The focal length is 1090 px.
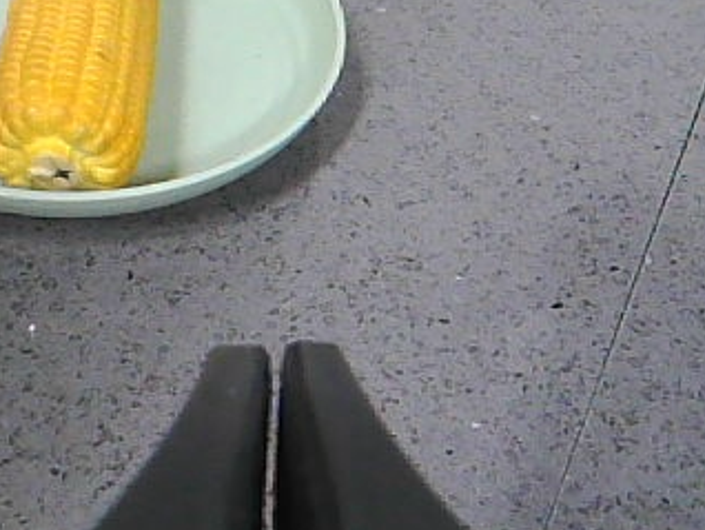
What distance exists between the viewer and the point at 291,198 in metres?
0.367

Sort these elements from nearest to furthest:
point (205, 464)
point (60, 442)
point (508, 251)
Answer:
1. point (205, 464)
2. point (60, 442)
3. point (508, 251)

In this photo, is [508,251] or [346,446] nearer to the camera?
[346,446]

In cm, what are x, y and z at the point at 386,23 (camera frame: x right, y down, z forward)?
(1.4, -9.9, 44.3)

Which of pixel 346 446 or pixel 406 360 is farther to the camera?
pixel 406 360

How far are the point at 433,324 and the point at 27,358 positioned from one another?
121 mm

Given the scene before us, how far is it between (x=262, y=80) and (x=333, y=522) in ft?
1.060

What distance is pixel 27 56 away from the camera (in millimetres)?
325

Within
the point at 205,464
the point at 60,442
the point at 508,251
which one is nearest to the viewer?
the point at 205,464

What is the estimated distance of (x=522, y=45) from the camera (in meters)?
0.447

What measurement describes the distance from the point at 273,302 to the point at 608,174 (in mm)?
141

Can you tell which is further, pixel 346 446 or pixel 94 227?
pixel 94 227

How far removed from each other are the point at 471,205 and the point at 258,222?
0.246 ft

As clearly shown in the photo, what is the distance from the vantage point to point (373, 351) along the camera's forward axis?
33.1 cm

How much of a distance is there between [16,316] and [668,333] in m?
0.201

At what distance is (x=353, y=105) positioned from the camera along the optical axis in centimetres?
40.5

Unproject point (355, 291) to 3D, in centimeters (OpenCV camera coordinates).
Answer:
(0.1, 0.8, 34.5)

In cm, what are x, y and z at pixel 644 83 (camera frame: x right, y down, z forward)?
(11.5, -7.3, 44.1)

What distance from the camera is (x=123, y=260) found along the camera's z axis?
0.337 meters

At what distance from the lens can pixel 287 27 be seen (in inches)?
16.13

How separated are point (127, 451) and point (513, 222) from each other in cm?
15.5

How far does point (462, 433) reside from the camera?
32.0 centimetres

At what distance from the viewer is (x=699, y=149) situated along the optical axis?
1.378 feet
